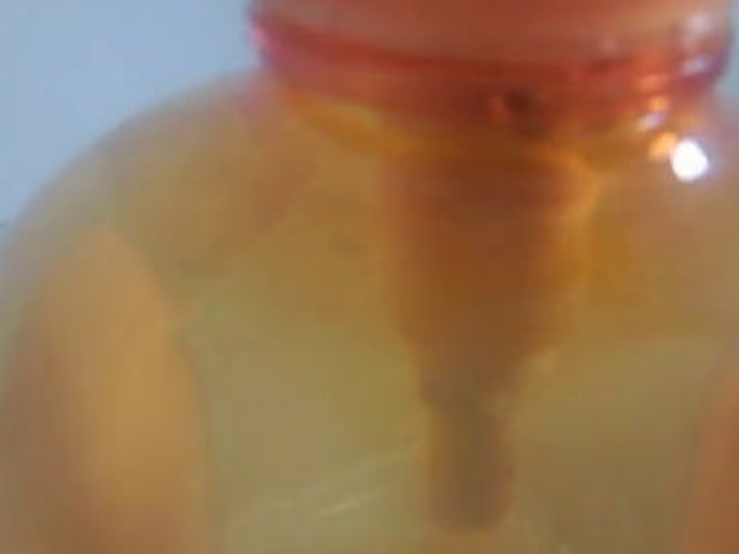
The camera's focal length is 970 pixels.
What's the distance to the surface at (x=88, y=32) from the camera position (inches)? 16.1 in
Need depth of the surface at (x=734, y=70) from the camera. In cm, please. 53.0 cm
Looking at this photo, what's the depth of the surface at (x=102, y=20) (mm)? 408 mm
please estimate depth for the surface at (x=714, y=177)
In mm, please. 456 mm
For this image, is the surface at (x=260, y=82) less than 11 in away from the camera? no
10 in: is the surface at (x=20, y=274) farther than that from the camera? yes
